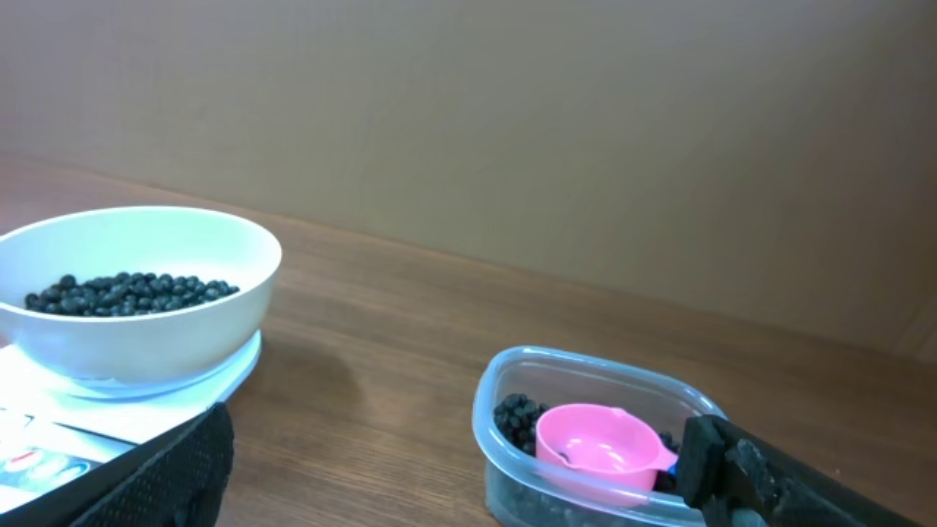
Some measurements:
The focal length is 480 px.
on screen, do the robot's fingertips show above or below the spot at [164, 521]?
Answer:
above
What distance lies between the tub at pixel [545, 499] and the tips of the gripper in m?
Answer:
0.189 meters
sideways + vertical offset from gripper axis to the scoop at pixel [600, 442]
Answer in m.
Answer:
0.089 meters to the right / 0.164 meters down
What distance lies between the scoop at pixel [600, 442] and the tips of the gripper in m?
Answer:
0.246 meters
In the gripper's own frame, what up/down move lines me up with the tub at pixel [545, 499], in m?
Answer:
0.150 meters down
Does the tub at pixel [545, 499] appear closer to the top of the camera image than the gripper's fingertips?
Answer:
no
